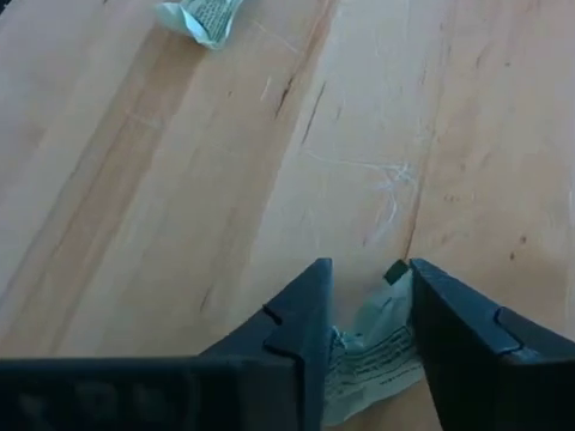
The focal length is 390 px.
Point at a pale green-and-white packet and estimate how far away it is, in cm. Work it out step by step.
Pixel: (201, 18)
Opposite edges: (162, 25), (231, 25)
Size in the image = 231 - 162 = 69 px
True size ≈ 2.6 cm
Distance from the camera = focal length × true size / size in the image = 390 × 2.6 / 69 = 14.7 cm
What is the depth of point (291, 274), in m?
0.11
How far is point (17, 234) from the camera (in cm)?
11.8
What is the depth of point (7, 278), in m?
0.11
